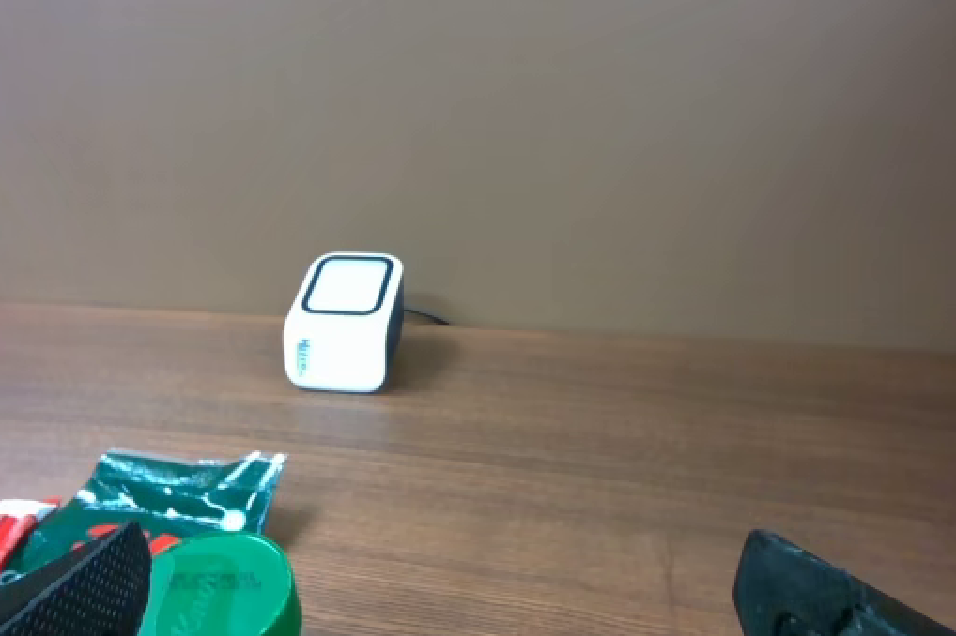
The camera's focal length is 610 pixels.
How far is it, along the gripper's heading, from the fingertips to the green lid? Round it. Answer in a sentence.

In the pointing direction, the distance still to close between the jaws and the green lid is 8 cm.

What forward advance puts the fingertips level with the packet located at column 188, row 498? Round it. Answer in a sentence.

Along the tool axis, the packet located at column 188, row 498 sits beyond the tool tip by 22 cm.

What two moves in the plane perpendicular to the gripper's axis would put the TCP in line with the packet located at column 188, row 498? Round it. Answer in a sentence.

In the gripper frame, pointing the fingers straight at the packet located at column 188, row 498 calls for a shift of 16 cm to the left and 17 cm down.

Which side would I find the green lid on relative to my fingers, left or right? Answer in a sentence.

Relative to the gripper, the green lid is on the left.

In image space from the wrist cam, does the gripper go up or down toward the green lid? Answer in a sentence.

In my own camera frame, to point at the green lid I have to go down.

